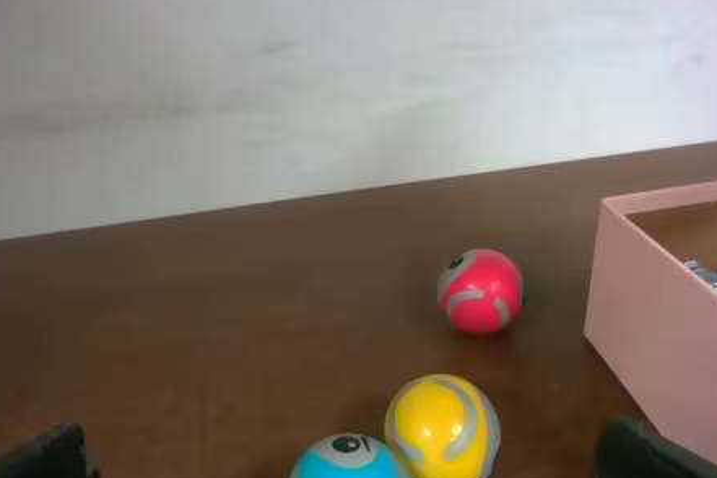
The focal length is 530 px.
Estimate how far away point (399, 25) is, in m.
0.542
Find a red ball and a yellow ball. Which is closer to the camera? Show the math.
Red ball: pixel (482, 282), depth ≈ 34.9 cm
Yellow ball: pixel (441, 420), depth ≈ 24.9 cm
Depths: 24.9 < 34.9
Answer: yellow ball
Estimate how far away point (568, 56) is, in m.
0.564
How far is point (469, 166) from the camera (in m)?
0.617
